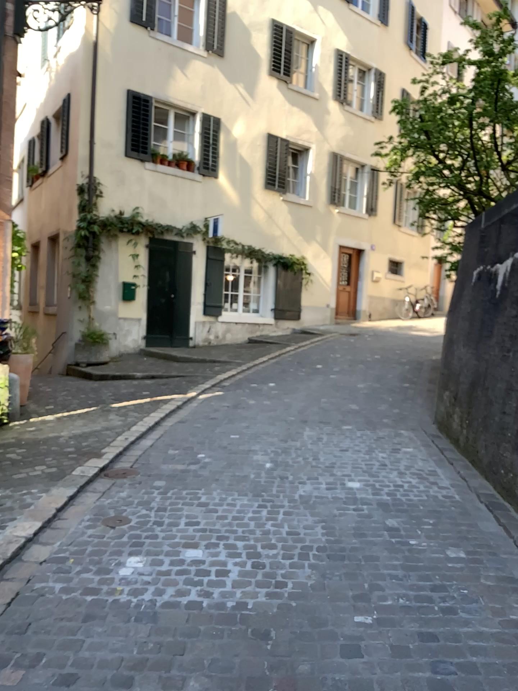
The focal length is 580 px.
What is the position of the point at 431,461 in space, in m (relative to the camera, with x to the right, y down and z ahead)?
(1.41, 0.97, 4.76)

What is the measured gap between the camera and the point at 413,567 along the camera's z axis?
294 centimetres

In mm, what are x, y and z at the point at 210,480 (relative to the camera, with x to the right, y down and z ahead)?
(-364, 1004, 4246)

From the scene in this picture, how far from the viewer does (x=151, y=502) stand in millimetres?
3777

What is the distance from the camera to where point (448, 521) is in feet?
11.6

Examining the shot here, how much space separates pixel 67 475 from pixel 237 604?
212 centimetres

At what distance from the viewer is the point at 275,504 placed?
12.4ft

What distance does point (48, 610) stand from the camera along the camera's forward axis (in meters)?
2.50

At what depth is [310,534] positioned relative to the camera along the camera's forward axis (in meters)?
3.31

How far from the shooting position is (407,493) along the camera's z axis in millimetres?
4004

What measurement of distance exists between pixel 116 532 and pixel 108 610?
819mm

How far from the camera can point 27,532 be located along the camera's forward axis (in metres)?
3.18

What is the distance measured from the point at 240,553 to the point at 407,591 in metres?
0.87

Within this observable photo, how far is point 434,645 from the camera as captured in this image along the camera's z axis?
2295 millimetres

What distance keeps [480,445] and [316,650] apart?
283 centimetres

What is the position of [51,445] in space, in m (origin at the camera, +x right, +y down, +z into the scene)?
(-1.77, 0.86, 4.90)
